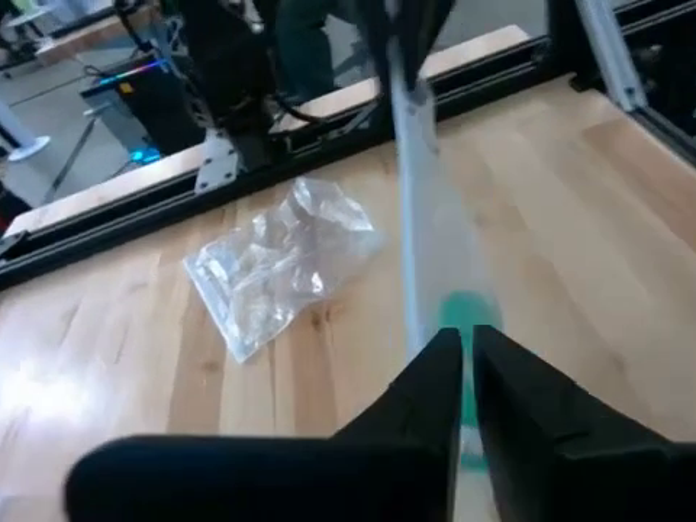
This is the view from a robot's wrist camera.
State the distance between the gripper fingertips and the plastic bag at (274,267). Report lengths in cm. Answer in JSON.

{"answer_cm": 35.3}

